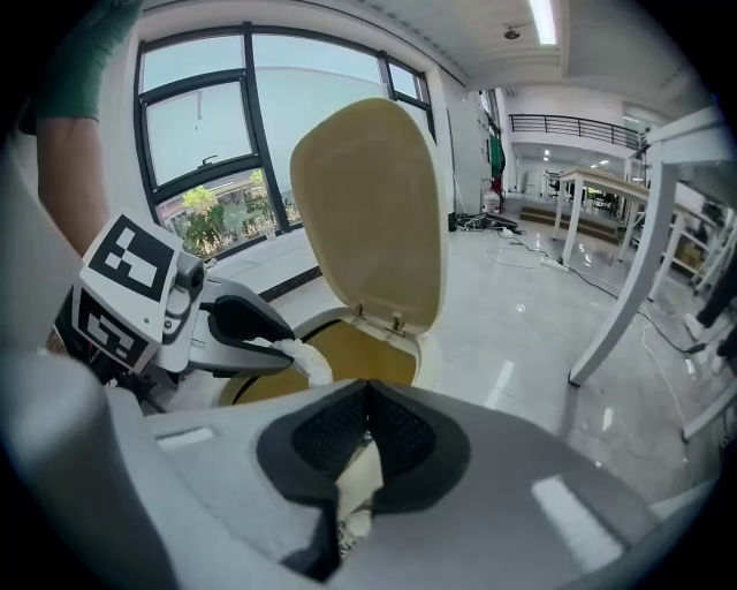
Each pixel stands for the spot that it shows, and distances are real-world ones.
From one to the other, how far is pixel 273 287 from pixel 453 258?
1403 mm

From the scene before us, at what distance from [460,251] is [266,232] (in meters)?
1.60

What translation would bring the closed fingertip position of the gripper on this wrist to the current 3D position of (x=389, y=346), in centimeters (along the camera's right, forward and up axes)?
(2.9, 9.1, -0.8)

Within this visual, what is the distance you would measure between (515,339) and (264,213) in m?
1.84

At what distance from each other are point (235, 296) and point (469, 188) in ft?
10.14

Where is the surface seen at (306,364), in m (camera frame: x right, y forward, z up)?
(-0.069, 0.173, -0.076)

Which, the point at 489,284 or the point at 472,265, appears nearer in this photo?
the point at 489,284

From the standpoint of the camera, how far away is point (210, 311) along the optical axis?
13.1 centimetres

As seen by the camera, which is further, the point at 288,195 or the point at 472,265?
the point at 288,195

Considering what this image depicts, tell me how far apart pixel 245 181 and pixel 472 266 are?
73.14 inches

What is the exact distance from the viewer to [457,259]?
127.1 centimetres

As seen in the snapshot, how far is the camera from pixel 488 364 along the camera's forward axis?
522 millimetres

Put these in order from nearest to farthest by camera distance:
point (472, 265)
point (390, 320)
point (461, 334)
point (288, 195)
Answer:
point (390, 320) < point (461, 334) < point (472, 265) < point (288, 195)

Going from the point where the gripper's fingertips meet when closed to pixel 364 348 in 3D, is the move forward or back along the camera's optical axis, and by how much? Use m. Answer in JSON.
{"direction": "forward", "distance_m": 0.130}

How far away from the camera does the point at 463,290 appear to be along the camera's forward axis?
91.2cm

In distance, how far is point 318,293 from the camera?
1181mm

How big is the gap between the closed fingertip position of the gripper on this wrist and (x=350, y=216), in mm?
148

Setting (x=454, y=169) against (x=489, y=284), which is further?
(x=454, y=169)

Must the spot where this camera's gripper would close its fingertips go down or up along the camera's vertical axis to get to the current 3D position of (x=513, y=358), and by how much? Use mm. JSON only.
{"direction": "down", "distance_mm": 184}

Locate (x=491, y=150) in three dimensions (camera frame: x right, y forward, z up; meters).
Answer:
(2.102, 2.140, 2.521)

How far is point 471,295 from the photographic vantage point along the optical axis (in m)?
0.87

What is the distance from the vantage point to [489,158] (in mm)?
2164

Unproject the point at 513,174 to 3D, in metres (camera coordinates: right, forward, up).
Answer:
(5.641, 4.900, 4.761)

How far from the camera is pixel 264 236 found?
4.139 ft

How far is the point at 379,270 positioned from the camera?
179mm

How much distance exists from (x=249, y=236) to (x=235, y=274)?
435mm

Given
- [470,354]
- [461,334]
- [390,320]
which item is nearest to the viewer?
[390,320]
